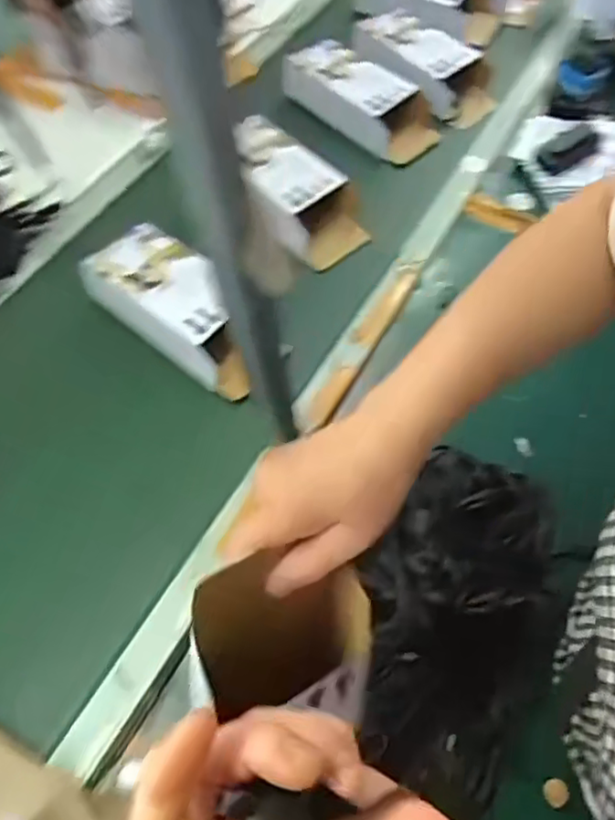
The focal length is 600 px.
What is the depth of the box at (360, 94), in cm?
94.3
